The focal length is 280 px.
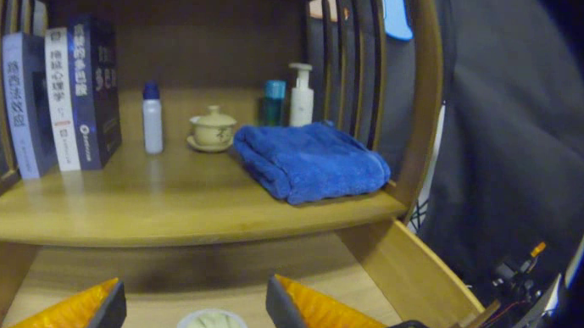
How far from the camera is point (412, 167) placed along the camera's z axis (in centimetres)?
35.0

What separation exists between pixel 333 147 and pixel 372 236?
0.15 meters

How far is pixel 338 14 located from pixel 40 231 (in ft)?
1.93

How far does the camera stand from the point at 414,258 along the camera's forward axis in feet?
1.00

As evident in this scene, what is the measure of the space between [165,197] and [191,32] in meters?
0.40

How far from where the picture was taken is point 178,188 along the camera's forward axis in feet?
1.04

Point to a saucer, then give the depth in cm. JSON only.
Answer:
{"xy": [211, 148], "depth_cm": 45.4}

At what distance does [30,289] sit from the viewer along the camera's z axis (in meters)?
0.19

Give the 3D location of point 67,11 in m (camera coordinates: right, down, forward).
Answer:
(-0.394, -0.369, 0.330)

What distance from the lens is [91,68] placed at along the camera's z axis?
282mm

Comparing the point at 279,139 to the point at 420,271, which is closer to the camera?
the point at 420,271

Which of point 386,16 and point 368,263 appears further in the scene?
point 386,16

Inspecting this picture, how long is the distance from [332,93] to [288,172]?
290mm

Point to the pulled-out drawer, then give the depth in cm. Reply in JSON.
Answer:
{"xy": [413, 269], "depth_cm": 30.1}

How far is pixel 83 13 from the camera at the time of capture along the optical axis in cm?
34.9

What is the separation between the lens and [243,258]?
1.221 feet

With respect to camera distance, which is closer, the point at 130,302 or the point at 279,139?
the point at 130,302

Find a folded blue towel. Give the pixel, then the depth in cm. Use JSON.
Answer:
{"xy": [308, 161], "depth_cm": 32.2}

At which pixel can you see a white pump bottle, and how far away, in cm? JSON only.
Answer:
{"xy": [301, 94], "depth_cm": 52.6}

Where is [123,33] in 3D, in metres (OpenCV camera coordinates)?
(-0.295, -0.302, 0.406)

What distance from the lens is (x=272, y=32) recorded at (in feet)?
1.79
